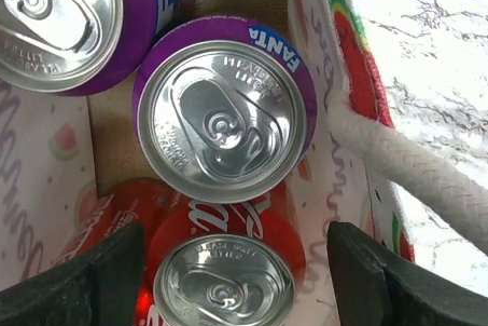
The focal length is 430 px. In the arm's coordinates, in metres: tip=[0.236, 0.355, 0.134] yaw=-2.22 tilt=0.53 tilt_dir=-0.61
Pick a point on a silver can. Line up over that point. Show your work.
Silver can: pixel (224, 288)
Spot straight below the gripper: (237, 222)
Gap right in the image ≈ -0.004 m
Gap up in the image ≈ -0.026 m
Image right, in the arm's axes = (cos(yaw), sin(yaw)) = (cos(-2.22), sin(-2.22)) = (-0.605, -0.797)
Image up, in the arm's axes = (-sin(yaw), cos(yaw)) = (0.797, -0.605)
Move = gap right · image right + gap up · image up = -0.004 · (-0.605, -0.797) + (-0.026) · (0.797, -0.605) = (-0.018, 0.019) m
New position = tip + move = (0.236, 0.355) + (-0.018, 0.019) = (0.218, 0.374) m
Distance to move = √((-0.018)² + 0.019²) = 0.026 m
Already lined up (within 0.02 m)? 0.026 ≥ 0.02, so no
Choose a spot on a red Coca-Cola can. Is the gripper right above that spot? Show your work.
Red Coca-Cola can: pixel (226, 265)
Spot straight below the gripper: (237, 222)
Gap right in the image ≈ -0.004 m
Gap up in the image ≈ -0.015 m
Image right, in the arm's axes = (cos(yaw), sin(yaw)) = (cos(-2.22), sin(-2.22)) = (-0.605, -0.797)
Image up, in the arm's axes = (-sin(yaw), cos(yaw)) = (0.797, -0.605)
Move = gap right · image right + gap up · image up = -0.004 · (-0.605, -0.797) + (-0.015) · (0.797, -0.605) = (-0.010, 0.012) m
New position = tip + move = (0.236, 0.355) + (-0.010, 0.012) = (0.226, 0.367) m
Distance to move = √((-0.010)² + 0.012²) = 0.016 m
Lined up (within 0.02 m)? 0.016 < 0.02, so yes
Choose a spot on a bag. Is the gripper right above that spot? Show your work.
Bag: pixel (9, 173)
Spot straight below the gripper: (237, 222)
Gap right in the image ≈ -0.098 m
Gap up in the image ≈ 0.008 m
Image right, in the arm's axes = (cos(yaw), sin(yaw)) = (cos(-2.22), sin(-2.22)) = (-0.605, -0.797)
Image up, in the arm's axes = (-sin(yaw), cos(yaw)) = (0.797, -0.605)
Move = gap right · image right + gap up · image up = -0.098 · (-0.605, -0.797) + 0.008 · (0.797, -0.605) = (0.066, 0.073) m
New position = tip + move = (0.236, 0.355) + (0.066, 0.073) = (0.302, 0.428) m
Distance to move = √(0.066² + 0.073²) = 0.098 m
Lined up (within 0.02 m)? 0.098 ≥ 0.02, so no
